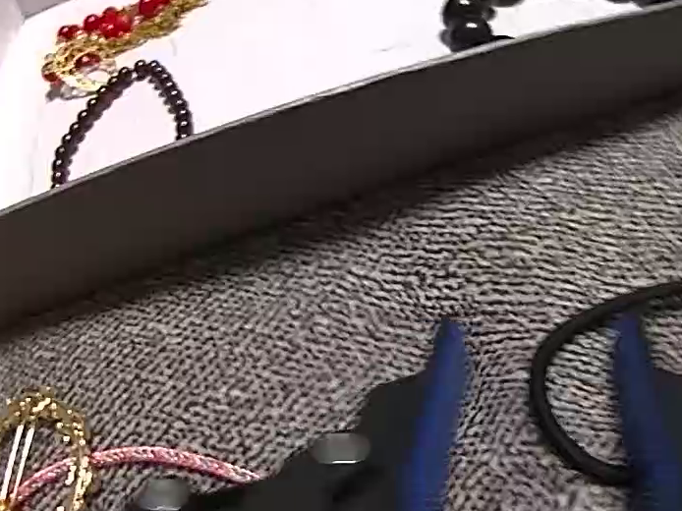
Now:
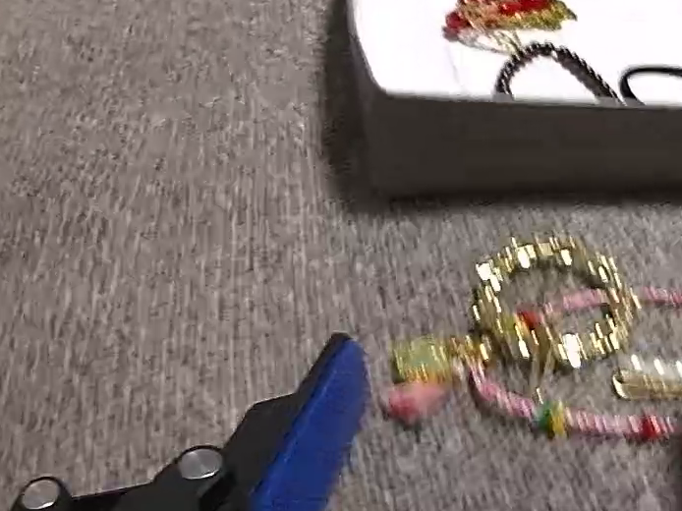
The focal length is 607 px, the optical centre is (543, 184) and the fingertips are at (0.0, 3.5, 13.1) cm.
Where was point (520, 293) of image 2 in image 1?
[10, 466]
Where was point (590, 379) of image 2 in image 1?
out of view
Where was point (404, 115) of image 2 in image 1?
out of view
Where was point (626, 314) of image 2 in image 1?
[77, 497]
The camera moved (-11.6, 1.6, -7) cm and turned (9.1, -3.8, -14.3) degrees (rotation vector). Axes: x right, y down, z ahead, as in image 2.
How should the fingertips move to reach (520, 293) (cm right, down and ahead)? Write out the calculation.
Same point in image 1: (10, 466)
Lens distortion: too large to triangulate
Depth ~ 15.0 cm
Right of the camera = (x - centre x) * depth / focal length = (520 - 543) * 15.0 / 607 = -0.6 cm
Down from the camera = (y - centre y) * depth / focal length = (293 - 184) * 15.0 / 607 = 2.7 cm
From the fingertips = (right, down, depth) - fingertips = (-0.6, 2.7, 15.0) - (0.0, 3.5, 13.1) = (-0.6, -0.8, 1.9) cm
Would the fingertips close on that exact spot? no
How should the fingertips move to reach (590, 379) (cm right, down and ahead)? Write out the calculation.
Same point in image 1: out of view, so can't triangulate
Depth ~ 13.1 cm
Right of the camera ~ 1.0 cm
Down from the camera ~ 4.4 cm
From the fingertips = (right, down, depth) - fingertips = (1.0, 4.4, 13.1) - (0.0, 3.5, 13.1) = (1.0, 0.9, 0.0) cm
Would the fingertips close on that exact spot? yes
